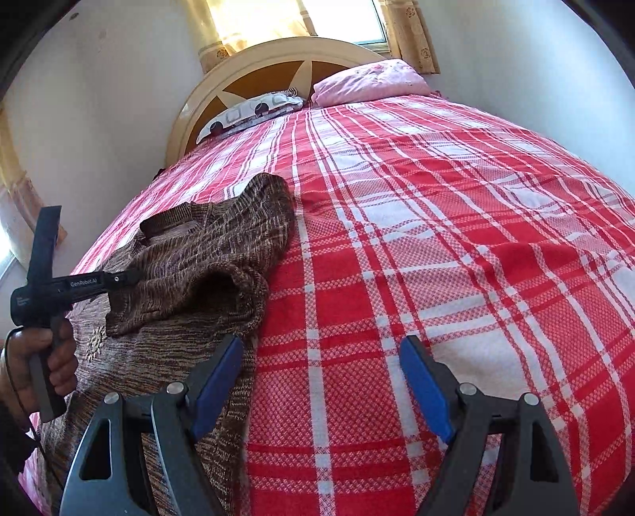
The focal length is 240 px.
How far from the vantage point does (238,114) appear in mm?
1057

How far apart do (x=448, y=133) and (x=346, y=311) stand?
40.6 centimetres

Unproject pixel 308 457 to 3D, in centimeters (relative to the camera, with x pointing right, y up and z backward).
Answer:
(-0.5, -8.3, -8.5)

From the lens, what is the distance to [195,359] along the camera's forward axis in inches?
5.77

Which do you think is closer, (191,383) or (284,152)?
(191,383)

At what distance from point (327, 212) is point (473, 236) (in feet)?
0.457

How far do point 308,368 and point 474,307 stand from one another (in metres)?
0.096

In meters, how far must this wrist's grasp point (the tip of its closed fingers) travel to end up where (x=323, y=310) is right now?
0.021

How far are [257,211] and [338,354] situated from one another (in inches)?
7.05

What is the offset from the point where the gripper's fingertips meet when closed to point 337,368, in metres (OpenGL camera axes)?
(0.008, -0.012, 0.015)

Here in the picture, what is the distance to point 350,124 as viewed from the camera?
52.6 cm

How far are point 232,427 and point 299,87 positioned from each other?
1648 millimetres

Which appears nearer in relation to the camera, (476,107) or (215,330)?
(215,330)

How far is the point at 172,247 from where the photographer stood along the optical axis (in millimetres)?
266

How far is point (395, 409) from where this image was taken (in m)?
0.092

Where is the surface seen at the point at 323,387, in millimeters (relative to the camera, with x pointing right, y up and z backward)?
(2, -57, -109)

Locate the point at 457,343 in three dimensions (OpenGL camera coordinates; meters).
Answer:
(0.069, -0.036, -0.103)

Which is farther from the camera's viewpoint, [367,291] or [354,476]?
[367,291]

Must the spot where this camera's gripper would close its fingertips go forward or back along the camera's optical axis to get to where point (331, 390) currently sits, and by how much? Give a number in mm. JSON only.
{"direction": "back", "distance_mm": 22}

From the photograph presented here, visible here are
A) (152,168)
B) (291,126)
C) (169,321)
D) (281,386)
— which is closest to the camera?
(281,386)

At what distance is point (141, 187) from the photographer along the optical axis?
5.205 ft

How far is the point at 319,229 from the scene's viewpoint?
0.218 metres

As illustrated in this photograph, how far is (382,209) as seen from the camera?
0.705 ft

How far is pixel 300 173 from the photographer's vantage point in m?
0.334

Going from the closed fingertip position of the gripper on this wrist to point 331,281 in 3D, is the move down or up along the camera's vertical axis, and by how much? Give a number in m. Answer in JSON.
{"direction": "up", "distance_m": 0.029}

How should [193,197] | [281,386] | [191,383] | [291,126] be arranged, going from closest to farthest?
1. [191,383]
2. [281,386]
3. [193,197]
4. [291,126]

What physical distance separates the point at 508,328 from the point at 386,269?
8.7 centimetres
